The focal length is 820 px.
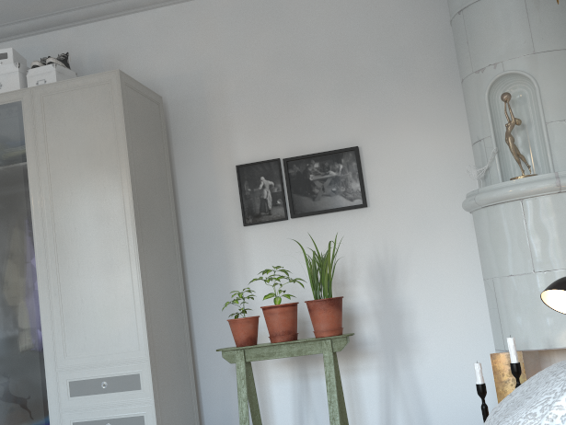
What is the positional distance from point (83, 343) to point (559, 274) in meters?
2.15

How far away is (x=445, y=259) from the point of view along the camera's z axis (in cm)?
427

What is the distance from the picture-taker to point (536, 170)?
143 inches

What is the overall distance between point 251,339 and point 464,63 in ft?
5.39

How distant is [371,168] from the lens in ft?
14.4

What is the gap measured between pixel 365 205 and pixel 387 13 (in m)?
1.06

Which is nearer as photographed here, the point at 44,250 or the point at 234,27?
the point at 44,250

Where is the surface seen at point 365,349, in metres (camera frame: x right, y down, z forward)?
(0.43, 0.71, 4.31)

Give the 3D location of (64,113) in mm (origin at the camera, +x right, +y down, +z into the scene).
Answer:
(-1077, -488, 3973)

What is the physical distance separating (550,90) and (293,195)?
148cm

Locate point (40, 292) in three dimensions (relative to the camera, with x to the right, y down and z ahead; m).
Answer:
(-1.18, 0.39, 3.91)

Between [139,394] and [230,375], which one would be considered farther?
[230,375]

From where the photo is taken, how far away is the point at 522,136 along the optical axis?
12.0 feet

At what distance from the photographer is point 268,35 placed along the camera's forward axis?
4.57 meters

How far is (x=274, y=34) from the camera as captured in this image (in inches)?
180

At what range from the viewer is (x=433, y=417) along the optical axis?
421 cm

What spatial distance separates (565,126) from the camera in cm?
351

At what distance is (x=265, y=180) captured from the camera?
449 cm

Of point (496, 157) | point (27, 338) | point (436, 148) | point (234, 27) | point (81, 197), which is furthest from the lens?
point (27, 338)

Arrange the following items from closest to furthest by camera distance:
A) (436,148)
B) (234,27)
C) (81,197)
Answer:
(81,197)
(436,148)
(234,27)

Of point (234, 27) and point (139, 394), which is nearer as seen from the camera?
point (139, 394)

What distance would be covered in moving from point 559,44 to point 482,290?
4.30ft

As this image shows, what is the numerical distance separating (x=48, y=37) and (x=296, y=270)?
2.07 metres
